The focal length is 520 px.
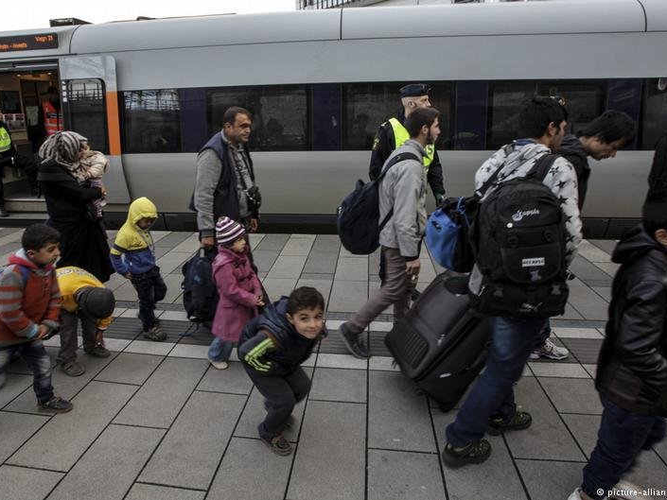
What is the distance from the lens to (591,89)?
666cm

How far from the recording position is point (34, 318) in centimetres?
295

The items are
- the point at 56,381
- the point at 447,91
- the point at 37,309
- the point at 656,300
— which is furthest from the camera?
the point at 447,91

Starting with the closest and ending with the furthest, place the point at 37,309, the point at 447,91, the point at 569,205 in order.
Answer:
1. the point at 569,205
2. the point at 37,309
3. the point at 447,91

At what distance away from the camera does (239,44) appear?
23.2 ft

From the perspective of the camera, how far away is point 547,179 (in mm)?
2414

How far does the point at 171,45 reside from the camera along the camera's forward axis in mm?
7238

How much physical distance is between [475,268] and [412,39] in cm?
501

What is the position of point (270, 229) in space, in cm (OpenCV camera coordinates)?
(-97, -32, 787)

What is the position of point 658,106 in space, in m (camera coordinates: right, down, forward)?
(4.08, -1.81, 6.64)

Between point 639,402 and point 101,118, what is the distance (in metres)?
7.70

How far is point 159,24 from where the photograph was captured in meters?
7.29

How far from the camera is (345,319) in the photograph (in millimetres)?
4688

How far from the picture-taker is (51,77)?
10373mm

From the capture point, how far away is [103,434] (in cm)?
294

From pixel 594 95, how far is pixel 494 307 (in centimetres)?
554

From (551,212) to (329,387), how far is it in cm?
191

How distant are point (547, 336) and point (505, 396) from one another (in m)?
1.03

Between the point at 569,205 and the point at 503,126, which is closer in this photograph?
the point at 569,205

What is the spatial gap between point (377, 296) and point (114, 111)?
5718 mm

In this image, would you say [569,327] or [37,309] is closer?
[37,309]

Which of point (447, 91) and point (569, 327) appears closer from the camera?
point (569, 327)

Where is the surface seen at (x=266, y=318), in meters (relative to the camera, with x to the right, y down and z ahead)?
(-0.34, 0.35, 2.61)
